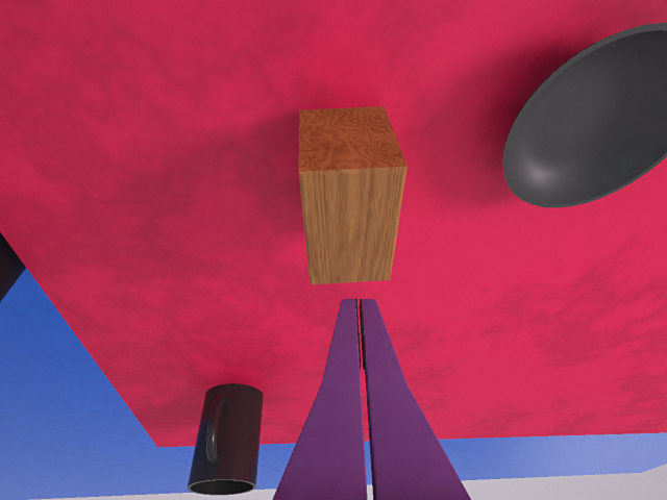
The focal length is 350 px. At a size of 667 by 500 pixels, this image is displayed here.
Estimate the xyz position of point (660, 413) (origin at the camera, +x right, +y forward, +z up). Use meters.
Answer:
(0.564, 0.607, -0.282)

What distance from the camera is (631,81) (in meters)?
0.192

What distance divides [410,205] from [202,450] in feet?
1.128

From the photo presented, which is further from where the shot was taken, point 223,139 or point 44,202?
point 44,202

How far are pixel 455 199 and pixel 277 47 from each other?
0.494ft

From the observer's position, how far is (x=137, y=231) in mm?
251

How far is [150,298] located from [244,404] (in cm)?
18.8

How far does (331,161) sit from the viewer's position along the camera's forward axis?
15.6cm

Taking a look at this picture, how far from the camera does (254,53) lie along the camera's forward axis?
175 mm

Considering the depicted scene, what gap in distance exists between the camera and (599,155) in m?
0.222

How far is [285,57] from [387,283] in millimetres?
198

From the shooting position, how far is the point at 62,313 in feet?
1.023

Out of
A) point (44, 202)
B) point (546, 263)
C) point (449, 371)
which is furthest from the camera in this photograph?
point (449, 371)

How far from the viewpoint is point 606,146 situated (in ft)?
0.719

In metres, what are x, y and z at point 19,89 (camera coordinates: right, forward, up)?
(-0.161, 0.180, 0.082)

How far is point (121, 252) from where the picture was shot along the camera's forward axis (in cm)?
26.5

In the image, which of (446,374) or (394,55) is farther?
(446,374)
